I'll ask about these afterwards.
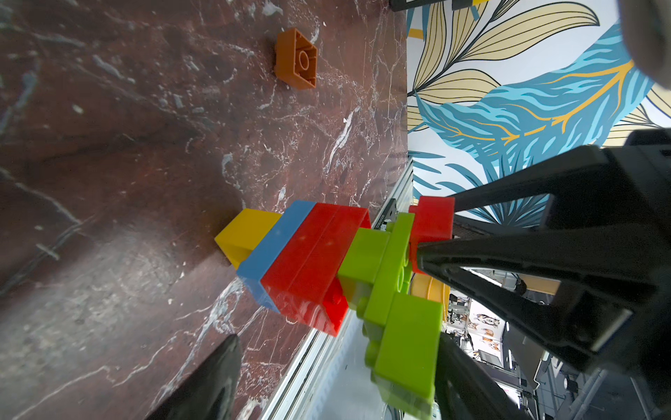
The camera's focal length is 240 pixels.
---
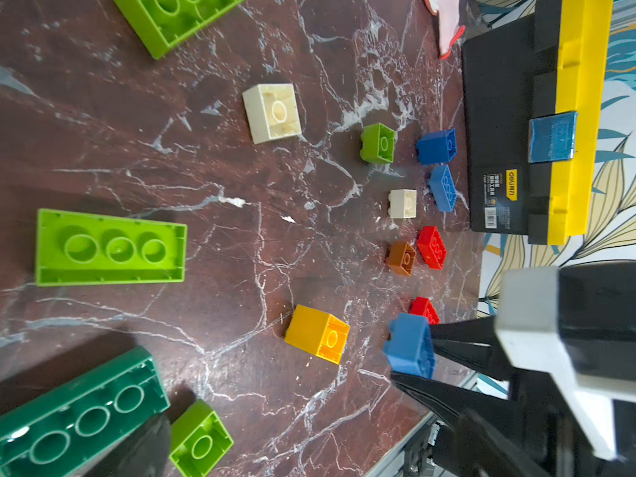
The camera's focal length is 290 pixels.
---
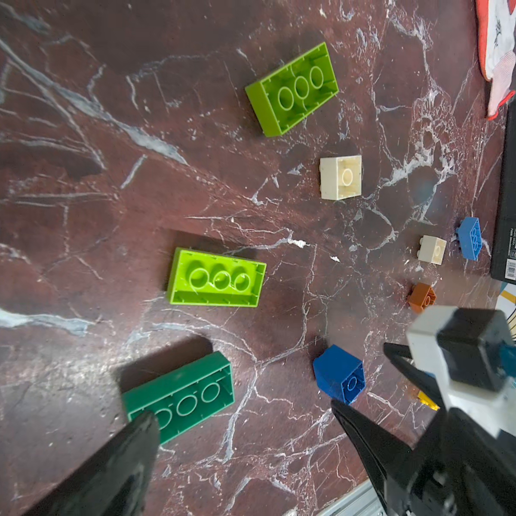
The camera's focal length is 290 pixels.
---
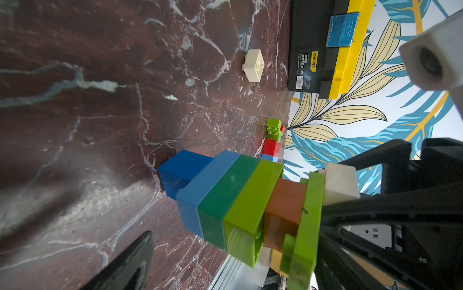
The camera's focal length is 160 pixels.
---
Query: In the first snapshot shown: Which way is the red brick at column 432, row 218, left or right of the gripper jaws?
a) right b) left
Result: a
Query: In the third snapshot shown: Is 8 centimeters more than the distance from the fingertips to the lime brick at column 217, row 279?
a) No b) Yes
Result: a
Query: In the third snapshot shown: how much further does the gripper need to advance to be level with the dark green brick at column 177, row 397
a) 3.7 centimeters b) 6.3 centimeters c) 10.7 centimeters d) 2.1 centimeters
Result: b
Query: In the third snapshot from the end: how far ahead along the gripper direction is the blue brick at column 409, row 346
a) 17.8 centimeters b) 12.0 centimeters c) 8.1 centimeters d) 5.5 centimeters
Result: c
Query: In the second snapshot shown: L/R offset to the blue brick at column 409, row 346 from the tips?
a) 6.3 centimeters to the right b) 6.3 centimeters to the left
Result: a
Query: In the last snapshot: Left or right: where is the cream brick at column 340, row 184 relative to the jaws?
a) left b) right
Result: b
